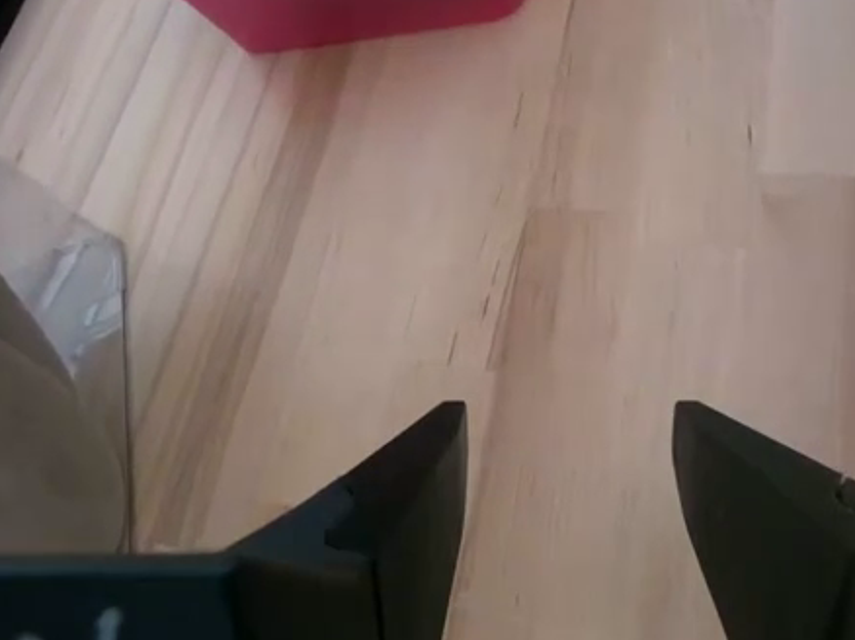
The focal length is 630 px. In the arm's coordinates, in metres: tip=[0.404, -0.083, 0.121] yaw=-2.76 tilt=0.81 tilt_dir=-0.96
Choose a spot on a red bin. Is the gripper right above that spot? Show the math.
Red bin: pixel (284, 6)
Spot straight below the gripper: (632, 526)
Gap right in the image ~ -0.153 m
Gap up in the image ~ 0.252 m
Image right, in the arm's axes = (cos(yaw), sin(yaw)) = (cos(-2.76), sin(-2.76)) = (-0.928, -0.372)
Image up, in the arm's axes = (-sin(yaw), cos(yaw)) = (0.372, -0.928)
Move = gap right * image right + gap up * image up = -0.153 * (-0.928, -0.372) + 0.252 * (0.372, -0.928) = (0.236, -0.177) m
New position = tip + move = (0.404, -0.083) + (0.236, -0.177) = (0.640, -0.260) m
Distance to move = sqrt(0.236**2 + (-0.177)**2) = 0.295 m
Lined up (within 0.02 m)? 0.295 >= 0.02, so no
